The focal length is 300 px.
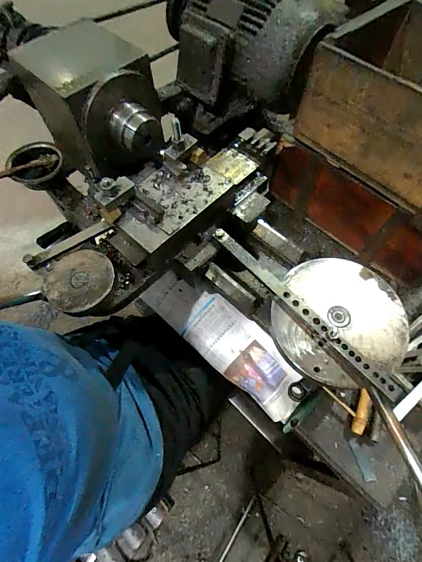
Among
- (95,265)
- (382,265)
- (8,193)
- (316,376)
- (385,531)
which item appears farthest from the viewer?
(8,193)

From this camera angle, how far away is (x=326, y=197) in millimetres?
613

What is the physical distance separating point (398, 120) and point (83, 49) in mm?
568

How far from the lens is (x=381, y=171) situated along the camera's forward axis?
0.48m

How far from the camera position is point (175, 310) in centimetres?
59.0

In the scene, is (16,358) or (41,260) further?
(41,260)

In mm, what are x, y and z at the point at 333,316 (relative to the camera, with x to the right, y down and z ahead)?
(176, 52, 438)

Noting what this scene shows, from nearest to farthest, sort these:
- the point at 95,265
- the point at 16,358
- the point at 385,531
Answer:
the point at 16,358
the point at 95,265
the point at 385,531

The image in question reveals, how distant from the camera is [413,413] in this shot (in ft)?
1.61

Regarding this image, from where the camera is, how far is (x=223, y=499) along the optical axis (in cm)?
105.8

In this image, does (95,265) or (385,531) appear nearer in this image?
(95,265)

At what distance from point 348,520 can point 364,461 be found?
0.76 m

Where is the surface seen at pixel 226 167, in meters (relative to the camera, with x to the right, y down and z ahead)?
(0.029, -0.205, 0.550)

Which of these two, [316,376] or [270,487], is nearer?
[316,376]

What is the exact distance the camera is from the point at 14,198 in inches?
66.14

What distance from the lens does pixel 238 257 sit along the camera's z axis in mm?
474

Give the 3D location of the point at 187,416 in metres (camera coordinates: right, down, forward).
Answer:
(-0.040, 0.233, 0.521)

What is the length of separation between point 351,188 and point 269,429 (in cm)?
77.1

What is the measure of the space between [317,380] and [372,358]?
86mm

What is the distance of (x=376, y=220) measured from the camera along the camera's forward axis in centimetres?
54.7

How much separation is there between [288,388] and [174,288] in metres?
0.27

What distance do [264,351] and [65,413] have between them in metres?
0.32

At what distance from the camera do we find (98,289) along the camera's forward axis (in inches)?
16.99
